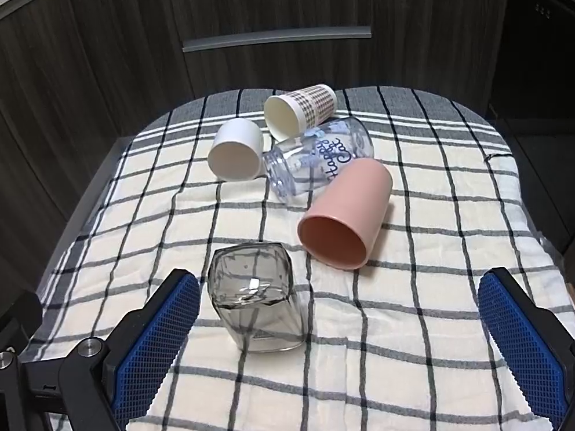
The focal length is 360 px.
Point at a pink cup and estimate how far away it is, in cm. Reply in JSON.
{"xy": [347, 211], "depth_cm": 31.8}
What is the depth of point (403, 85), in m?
1.114
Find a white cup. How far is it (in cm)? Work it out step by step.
Position in the image: (236, 156)
Endpoints: (235, 118), (235, 181)
Span in pixels = 181 − 118 = 63 px
Physical span ≈ 8.0 cm
Depth = focal length × physical span ÷ span in pixels = 360 × 8.0 ÷ 63 = 45.7 cm
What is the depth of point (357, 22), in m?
0.977
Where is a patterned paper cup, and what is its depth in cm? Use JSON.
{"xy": [301, 112], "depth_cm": 46.5}
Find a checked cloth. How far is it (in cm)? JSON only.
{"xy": [333, 382], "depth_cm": 26.1}
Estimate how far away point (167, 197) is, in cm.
42.9
